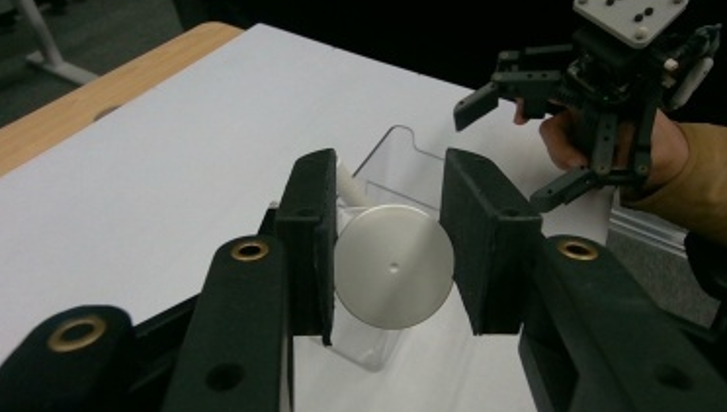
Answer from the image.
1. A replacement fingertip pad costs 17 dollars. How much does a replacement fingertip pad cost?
17 dollars
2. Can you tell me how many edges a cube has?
12 edges
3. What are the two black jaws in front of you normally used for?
Gripping and holding objects
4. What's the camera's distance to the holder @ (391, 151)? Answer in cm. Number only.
30.9
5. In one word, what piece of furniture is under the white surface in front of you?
Table
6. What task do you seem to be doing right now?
I seem to be holding a round, pale object over a clear plastic container.
